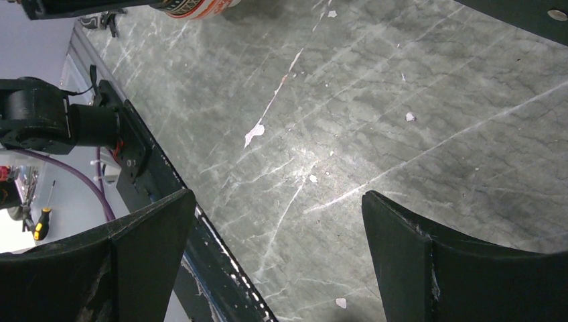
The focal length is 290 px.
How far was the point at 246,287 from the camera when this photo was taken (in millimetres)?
306

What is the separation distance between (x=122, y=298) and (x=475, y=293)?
0.094 m

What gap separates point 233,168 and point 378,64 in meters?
0.181

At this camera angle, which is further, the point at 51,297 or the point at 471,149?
the point at 471,149

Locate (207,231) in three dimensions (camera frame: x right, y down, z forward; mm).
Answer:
(-97, 85, 343)

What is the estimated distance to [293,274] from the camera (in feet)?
0.891

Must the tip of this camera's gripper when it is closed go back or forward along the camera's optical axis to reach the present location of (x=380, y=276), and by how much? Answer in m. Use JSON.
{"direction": "back", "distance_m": 0.030}

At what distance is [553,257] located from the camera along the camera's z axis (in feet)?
0.136

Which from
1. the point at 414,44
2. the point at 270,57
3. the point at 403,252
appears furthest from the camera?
the point at 270,57

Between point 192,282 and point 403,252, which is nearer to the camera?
point 403,252

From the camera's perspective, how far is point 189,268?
0.358 meters

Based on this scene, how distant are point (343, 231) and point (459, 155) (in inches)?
4.10

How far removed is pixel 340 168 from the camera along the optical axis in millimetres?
243

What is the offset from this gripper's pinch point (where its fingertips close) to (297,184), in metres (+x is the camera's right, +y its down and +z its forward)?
(0.013, 0.005, 0.120)

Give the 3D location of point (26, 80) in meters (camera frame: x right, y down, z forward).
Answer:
(-0.325, -0.097, 0.356)

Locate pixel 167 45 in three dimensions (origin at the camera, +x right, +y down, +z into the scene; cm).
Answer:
(-16.6, -15.6, 39.5)

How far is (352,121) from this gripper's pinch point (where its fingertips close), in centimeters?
11.6

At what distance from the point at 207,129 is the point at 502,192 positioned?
0.289m

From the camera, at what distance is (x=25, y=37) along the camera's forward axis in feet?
1.804

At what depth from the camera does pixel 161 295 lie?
0.369 feet

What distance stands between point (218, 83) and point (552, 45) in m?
0.287

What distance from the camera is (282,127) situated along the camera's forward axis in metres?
0.278

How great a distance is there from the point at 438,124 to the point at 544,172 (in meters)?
0.064

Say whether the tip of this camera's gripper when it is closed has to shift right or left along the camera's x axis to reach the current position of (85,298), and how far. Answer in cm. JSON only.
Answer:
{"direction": "left", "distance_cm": 4.5}

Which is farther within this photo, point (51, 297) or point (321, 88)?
point (321, 88)

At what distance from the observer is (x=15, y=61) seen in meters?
0.565

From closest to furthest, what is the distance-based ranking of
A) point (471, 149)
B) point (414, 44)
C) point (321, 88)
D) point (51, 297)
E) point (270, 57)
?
point (51, 297) < point (471, 149) < point (414, 44) < point (321, 88) < point (270, 57)
